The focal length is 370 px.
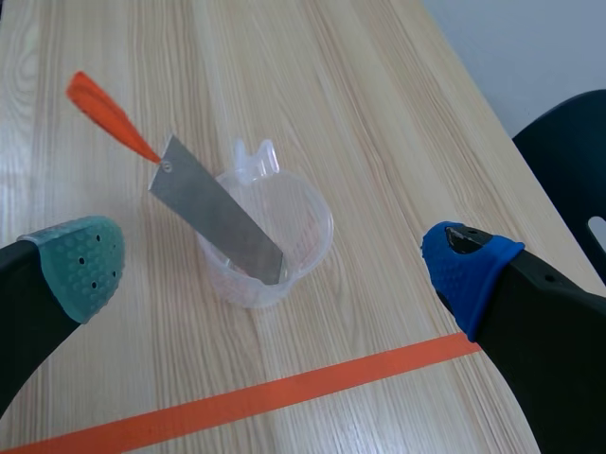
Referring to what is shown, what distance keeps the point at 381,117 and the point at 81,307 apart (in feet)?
1.381

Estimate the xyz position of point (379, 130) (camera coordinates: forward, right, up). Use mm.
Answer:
(447, 84, 115)

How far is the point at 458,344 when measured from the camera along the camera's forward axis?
33.4cm

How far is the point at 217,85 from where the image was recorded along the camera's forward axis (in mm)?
420

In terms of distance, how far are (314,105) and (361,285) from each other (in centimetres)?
22.6

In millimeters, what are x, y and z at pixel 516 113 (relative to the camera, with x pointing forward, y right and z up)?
(921, 521, 280)

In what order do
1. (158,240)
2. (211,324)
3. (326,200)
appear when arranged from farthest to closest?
(326,200)
(158,240)
(211,324)

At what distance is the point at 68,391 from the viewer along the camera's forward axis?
25.0 cm

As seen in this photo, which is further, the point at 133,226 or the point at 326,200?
the point at 326,200

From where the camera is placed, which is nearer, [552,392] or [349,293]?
[552,392]

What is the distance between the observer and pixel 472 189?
43.5cm

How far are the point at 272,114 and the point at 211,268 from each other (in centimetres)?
20.4

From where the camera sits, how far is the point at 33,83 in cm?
36.3

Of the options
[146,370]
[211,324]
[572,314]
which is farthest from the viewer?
[211,324]

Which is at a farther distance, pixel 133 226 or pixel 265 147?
pixel 133 226

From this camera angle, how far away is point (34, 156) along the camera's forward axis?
0.326m

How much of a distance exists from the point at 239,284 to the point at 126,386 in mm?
106

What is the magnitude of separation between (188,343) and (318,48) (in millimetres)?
405

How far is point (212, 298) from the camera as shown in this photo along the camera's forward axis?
0.303m

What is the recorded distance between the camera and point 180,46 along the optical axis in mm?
437

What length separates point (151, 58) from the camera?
0.417 meters

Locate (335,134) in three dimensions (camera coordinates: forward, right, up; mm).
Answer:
(425, 30, 104)

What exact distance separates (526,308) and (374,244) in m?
0.287
